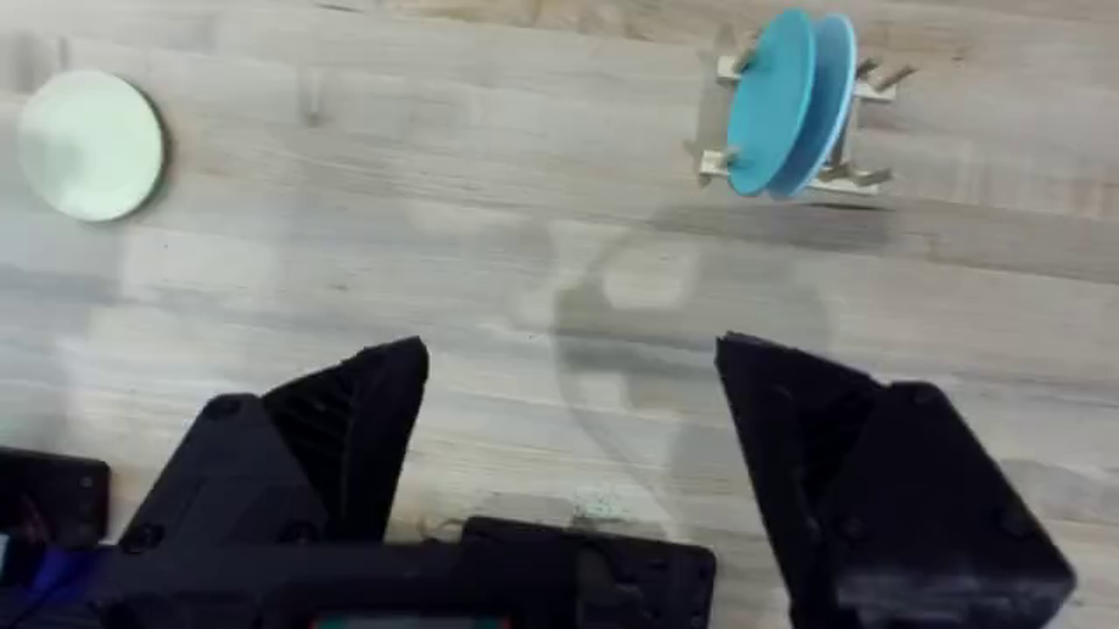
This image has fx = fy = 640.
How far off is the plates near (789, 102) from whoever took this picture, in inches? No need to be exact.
around 15 inches
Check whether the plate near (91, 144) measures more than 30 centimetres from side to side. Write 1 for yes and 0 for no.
0
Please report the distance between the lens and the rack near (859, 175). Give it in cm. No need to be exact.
around 46 centimetres
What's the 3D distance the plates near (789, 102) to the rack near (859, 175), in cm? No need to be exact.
around 12 centimetres
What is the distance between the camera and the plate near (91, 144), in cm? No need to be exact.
around 50 centimetres
